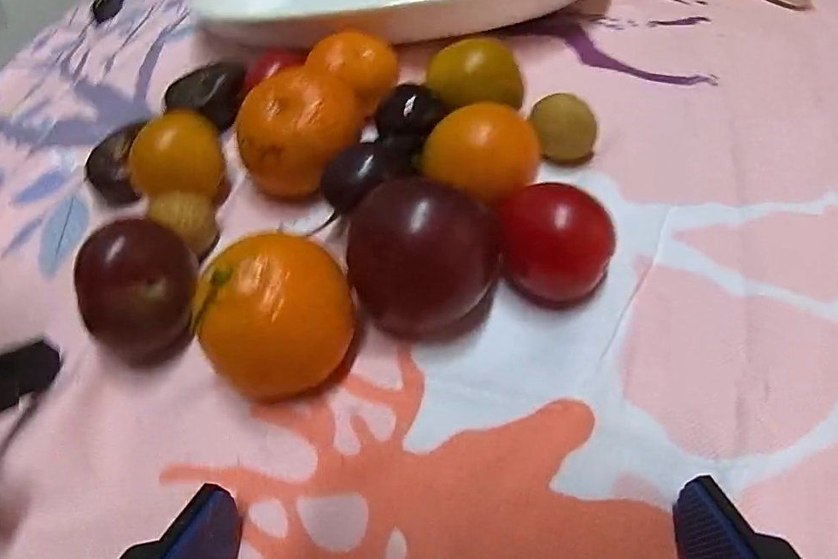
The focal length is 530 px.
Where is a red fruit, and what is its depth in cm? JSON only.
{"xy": [275, 61], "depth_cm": 18.7}
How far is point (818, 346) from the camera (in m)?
0.129
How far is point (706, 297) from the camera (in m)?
0.141
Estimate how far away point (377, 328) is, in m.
0.141
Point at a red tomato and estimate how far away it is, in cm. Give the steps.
Location: (554, 231)
Edge pixels: (552, 183), (566, 303)
Span in the image = sqrt((566 - 552)^2 + (303 - 183)^2) = 121 px
Actual span ≈ 3.1 cm
Depth = focal length * actual span / span in the image = 530 * 3.1 / 121 = 13.6 cm
